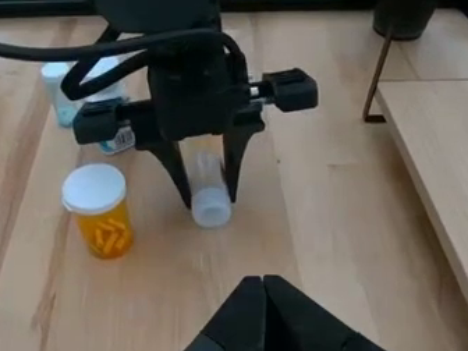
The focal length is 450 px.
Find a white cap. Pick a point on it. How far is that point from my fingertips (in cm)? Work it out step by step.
Where the fingertips would meet: at (260, 291), depth ≈ 10.9 cm
White cap: at (95, 187), depth ≈ 32.2 cm
Ahead = object depth − fingertip depth = 32.2 − 10.9 = 21.3 cm
Right of the fingertips ≈ -9.7 cm
Down from the fingertips ≈ -3.8 cm
Straight-line distance = √(ahead² + right² + down²) = √(21.3² + (-9.7)² + (-3.8)²) = 23.7 cm
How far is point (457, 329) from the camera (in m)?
0.323
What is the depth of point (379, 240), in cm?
37.3
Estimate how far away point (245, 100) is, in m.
0.290
